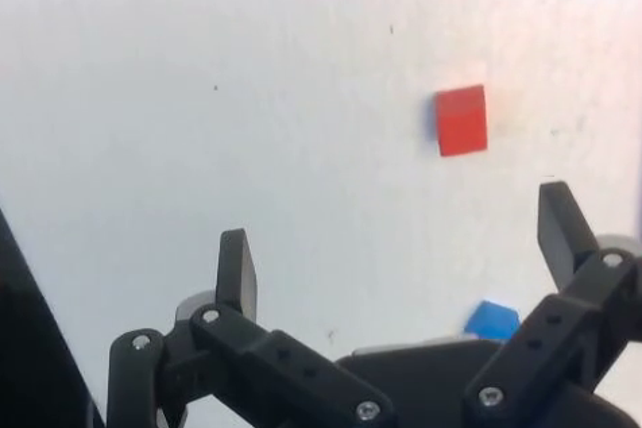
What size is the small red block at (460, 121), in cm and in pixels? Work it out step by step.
Real size ≈ 3.8 cm
Edge pixels: (458, 90), (464, 153)
Size in the image = √((464 - 458)² + (153 - 90)²) = 63 px
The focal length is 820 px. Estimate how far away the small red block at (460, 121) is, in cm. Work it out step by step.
Distance from the camera = focal length · real size / size in the image = 820 · 3.8 / 63 = 49.5 cm
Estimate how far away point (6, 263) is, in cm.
173.8
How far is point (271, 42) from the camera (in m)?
0.50
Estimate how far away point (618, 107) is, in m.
0.51
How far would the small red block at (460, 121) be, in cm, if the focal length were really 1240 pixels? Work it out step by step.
Distance from the camera = focal length · real size / size in the image = 1240 · 3.8 / 63 = 74.8 cm
